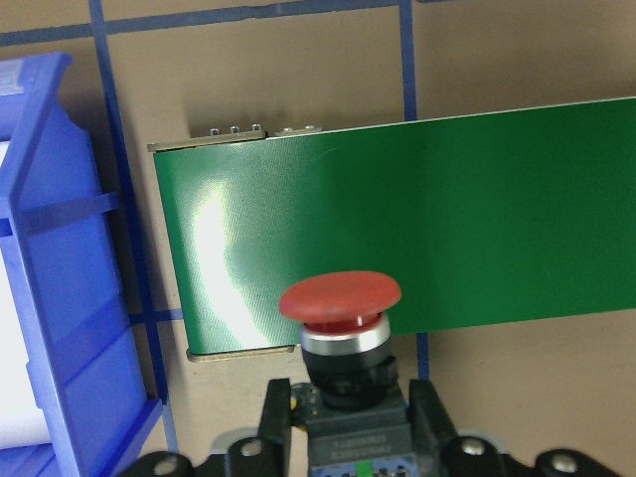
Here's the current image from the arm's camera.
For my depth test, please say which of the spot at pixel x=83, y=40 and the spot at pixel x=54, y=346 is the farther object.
spot at pixel x=83, y=40
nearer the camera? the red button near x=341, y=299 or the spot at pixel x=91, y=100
red button near x=341, y=299
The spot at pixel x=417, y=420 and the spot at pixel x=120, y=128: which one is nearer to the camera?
spot at pixel x=417, y=420
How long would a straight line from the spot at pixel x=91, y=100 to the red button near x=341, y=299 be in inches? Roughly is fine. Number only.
13
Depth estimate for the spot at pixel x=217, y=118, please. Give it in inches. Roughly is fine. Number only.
15
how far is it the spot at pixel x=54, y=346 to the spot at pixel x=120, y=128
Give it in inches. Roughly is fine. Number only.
7
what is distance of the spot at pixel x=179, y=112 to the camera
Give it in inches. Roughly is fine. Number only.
15
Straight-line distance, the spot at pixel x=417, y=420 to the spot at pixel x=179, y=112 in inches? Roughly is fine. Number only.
13
